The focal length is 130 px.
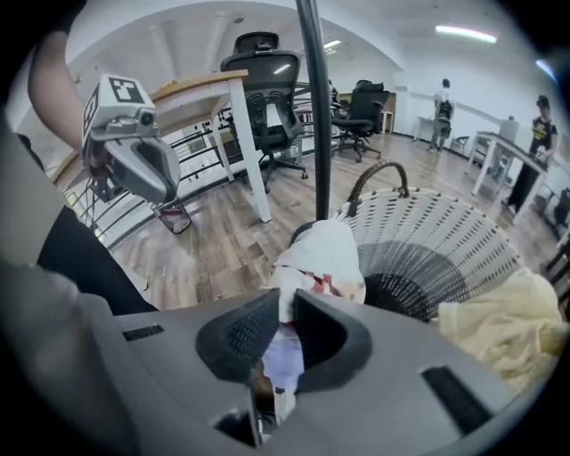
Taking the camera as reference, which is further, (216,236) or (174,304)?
(216,236)

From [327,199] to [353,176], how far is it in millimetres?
896

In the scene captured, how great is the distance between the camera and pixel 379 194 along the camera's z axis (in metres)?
0.19

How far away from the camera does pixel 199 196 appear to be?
50.79 inches

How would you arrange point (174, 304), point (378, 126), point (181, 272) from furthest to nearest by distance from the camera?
1. point (378, 126)
2. point (181, 272)
3. point (174, 304)

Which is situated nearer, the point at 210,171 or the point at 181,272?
the point at 181,272

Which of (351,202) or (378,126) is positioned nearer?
(351,202)

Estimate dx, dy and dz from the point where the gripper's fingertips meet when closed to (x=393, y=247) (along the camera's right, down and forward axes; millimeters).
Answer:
(269, -2, 174)

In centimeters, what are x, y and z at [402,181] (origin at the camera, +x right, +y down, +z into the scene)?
(18.9, -7.5, 17.6)

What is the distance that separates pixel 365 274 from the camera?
369 millimetres

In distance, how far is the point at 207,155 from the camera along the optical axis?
51.45 inches

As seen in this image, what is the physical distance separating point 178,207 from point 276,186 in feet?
2.73

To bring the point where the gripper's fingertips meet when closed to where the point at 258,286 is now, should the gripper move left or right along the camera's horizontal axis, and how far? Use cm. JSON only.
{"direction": "left", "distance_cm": 11.1}

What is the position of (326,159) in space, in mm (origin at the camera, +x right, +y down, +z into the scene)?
(114, -194, 360)

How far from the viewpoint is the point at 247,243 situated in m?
0.71

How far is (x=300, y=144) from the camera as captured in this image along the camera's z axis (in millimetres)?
1401

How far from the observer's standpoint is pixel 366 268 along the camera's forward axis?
13.67 inches

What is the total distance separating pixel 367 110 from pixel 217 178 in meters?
2.10

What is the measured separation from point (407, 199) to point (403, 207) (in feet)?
0.06

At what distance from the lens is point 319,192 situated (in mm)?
445

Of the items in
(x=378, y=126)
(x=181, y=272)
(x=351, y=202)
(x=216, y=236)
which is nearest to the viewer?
(x=351, y=202)

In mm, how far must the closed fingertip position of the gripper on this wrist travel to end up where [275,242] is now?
589

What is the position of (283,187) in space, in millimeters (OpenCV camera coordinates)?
(-30, -333, 1124)

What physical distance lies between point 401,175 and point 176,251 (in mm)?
1103

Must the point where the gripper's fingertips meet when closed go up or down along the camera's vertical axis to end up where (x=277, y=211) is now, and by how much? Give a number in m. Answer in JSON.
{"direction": "up", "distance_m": 0.152}

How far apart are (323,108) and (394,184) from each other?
1.10 metres

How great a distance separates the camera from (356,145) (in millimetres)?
1448
